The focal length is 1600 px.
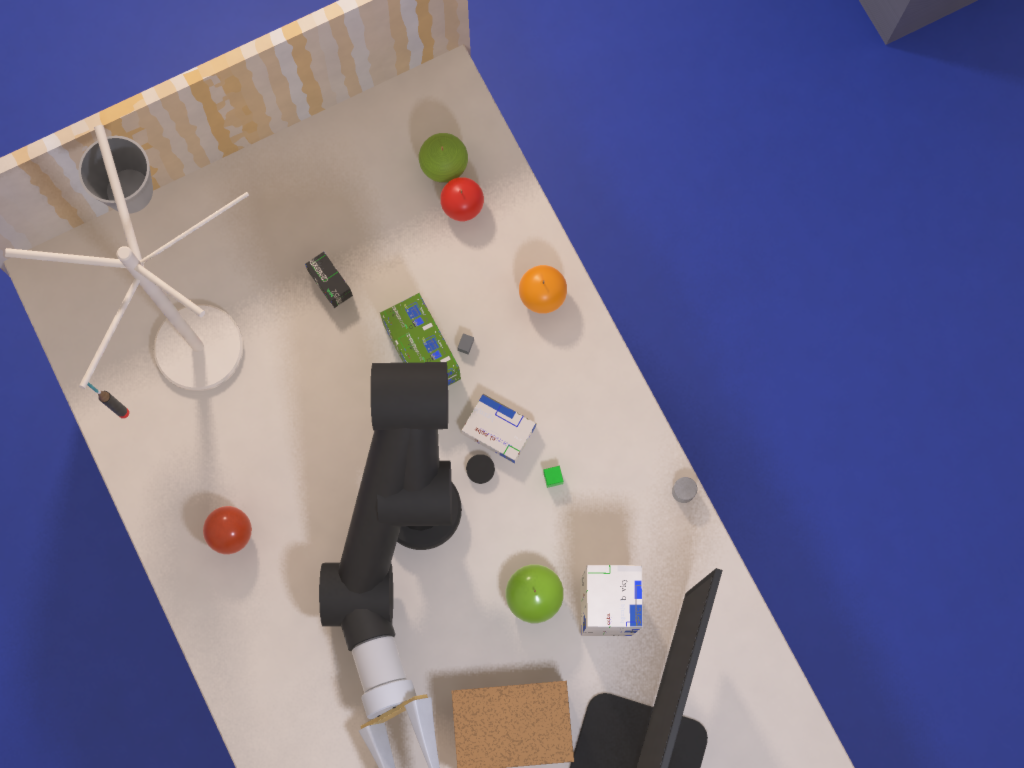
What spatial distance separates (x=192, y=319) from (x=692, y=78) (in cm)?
119.9

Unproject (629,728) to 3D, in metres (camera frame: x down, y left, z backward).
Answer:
(0.470, -0.160, -2.189)

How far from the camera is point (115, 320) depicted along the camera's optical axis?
75.08 inches

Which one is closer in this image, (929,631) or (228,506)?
(228,506)

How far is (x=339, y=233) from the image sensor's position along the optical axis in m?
2.351

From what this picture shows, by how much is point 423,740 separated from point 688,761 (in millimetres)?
374

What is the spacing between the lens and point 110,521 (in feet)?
9.409

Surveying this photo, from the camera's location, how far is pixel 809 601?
284.0 cm

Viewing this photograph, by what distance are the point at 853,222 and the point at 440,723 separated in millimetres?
1324

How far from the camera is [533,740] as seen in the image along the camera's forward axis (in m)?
2.101

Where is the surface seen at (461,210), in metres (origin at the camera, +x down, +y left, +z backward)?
(-0.249, 0.073, -2.307)

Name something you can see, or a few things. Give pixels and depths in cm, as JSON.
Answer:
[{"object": "box", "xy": [498, 428], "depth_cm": 226.1}, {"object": "cylinder", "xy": [684, 490], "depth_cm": 224.1}]

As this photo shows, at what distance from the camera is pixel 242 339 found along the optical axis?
2.310 m

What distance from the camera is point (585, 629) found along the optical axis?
6.875 ft

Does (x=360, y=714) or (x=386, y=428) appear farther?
(x=360, y=714)

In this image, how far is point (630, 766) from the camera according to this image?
85.77 inches

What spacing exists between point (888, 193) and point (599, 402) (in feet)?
3.251

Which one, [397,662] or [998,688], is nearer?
[397,662]
